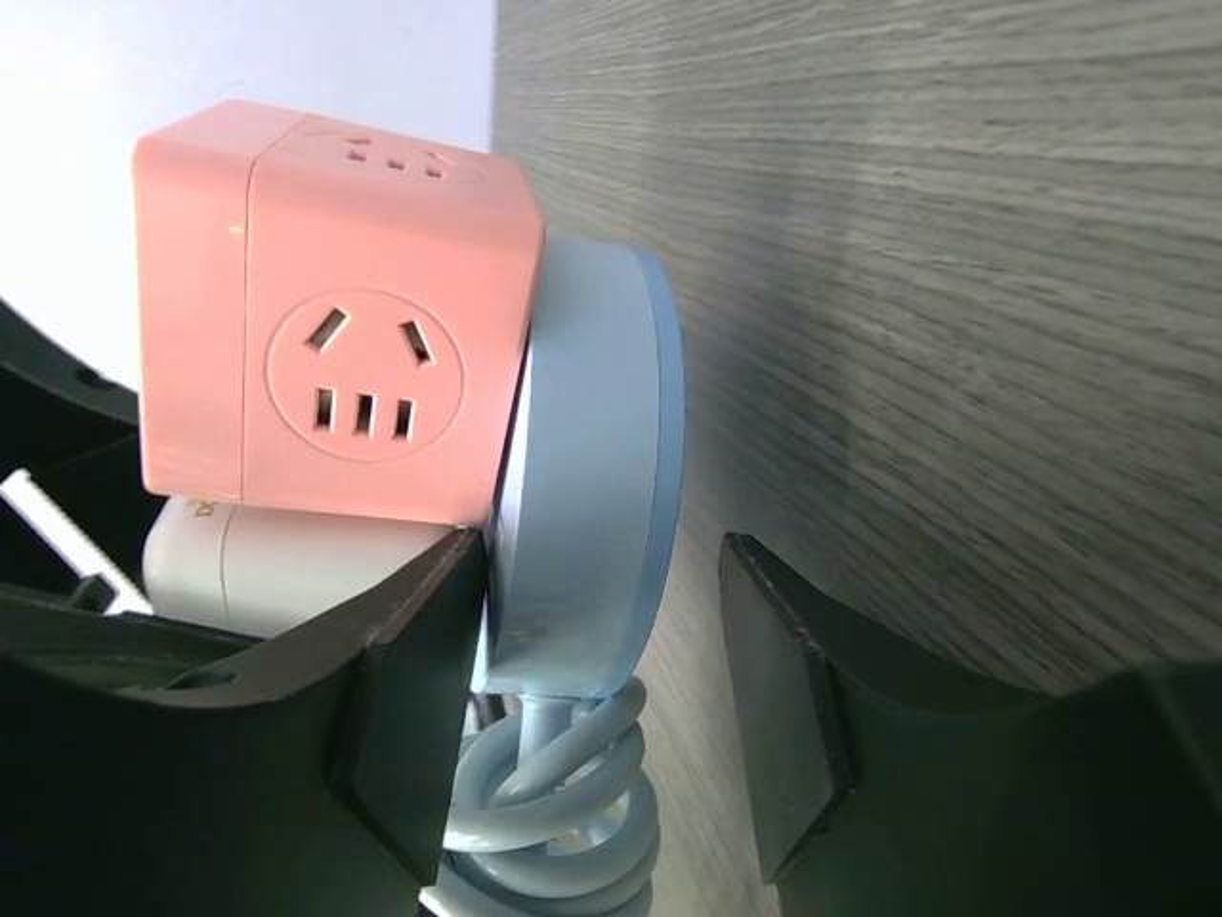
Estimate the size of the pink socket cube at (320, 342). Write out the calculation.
True span ≈ 6.8 cm
Endpoints: (299, 509), (349, 124)
Apparent span = sqrt((349 - 299)^2 + (509 - 124)^2) = 388 px
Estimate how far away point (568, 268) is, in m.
0.128
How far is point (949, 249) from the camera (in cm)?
11.2
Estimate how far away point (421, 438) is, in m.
0.120
